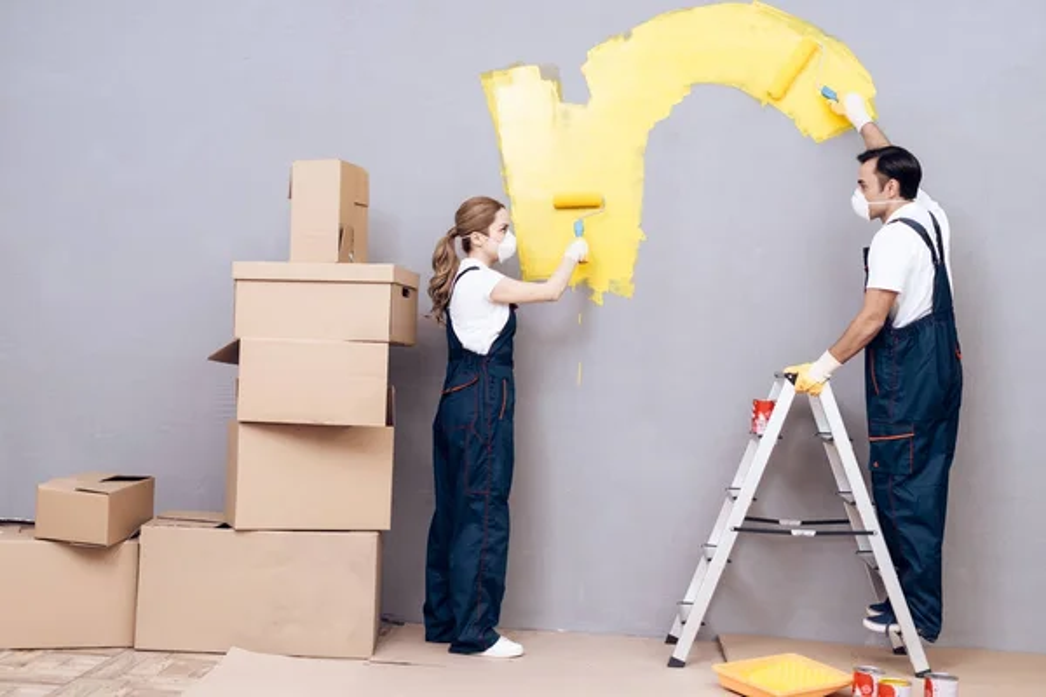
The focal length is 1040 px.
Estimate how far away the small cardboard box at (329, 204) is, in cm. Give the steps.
Opposite edges: (329, 158), (329, 262)
True size ~ 26.9 cm
Apparent size = 262 - 158 = 104 px
Depth = focal length * true size / apparent size = 1040 * 26.9 / 104 = 269.0 cm
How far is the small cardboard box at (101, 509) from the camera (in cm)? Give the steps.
Opposite edges: (35, 506), (153, 512)
True size ~ 30.0 cm
Apparent size = sqrt((153 - 35)**2 + (512 - 506)**2) = 118 px
Depth = focal length * true size / apparent size = 1040 * 30.0 / 118 = 264.4 cm
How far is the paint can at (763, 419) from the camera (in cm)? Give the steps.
Opposite edges: (764, 398), (759, 435)
True size ~ 9.6 cm
Apparent size = sqrt((764 - 759)**2 + (435 - 398)**2) = 37 px
Depth = focal length * true size / apparent size = 1040 * 9.6 / 37 = 269.8 cm
